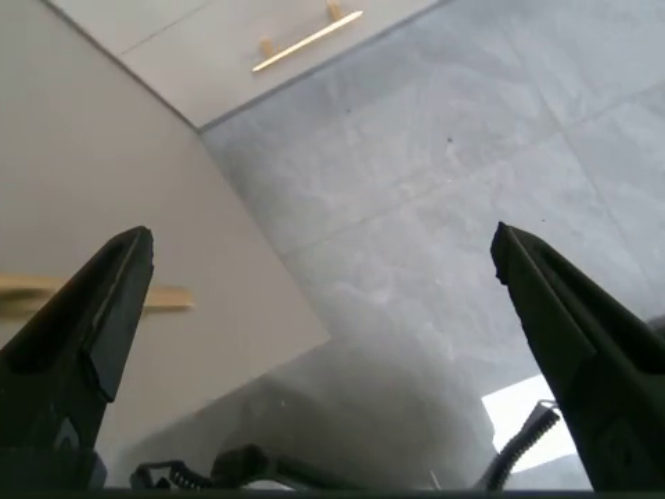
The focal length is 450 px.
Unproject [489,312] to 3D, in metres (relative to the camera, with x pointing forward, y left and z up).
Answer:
(0.691, -0.229, -0.093)

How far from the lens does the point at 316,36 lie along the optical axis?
59.8 centimetres

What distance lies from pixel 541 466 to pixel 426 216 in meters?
0.39

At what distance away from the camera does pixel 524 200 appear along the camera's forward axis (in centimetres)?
70.6

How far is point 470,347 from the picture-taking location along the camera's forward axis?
0.69m

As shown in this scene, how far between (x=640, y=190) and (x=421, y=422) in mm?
459

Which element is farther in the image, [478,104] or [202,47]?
[478,104]

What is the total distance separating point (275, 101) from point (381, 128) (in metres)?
0.19

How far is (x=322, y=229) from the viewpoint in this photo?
0.75 metres

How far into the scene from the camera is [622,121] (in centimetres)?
69.6

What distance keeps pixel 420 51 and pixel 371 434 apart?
612 millimetres

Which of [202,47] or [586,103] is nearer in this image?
[202,47]

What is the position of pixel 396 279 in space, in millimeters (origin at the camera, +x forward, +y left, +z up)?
(722, -99, -46)

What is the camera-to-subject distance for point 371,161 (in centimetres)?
74.8

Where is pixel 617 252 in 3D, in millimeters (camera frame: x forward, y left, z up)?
(683, -404, -5)

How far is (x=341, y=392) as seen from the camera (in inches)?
28.15

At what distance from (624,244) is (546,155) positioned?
0.544ft

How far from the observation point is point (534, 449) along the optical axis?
2.181ft

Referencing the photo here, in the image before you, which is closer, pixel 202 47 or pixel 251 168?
pixel 202 47

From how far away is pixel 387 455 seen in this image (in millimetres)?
696

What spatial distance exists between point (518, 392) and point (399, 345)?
6.97 inches
